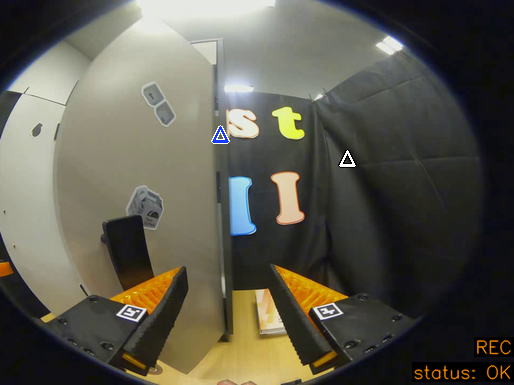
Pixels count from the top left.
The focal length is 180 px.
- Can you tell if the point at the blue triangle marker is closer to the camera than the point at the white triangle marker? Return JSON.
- {"value": true}
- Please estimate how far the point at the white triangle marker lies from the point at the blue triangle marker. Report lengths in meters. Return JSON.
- {"value_m": 0.777}
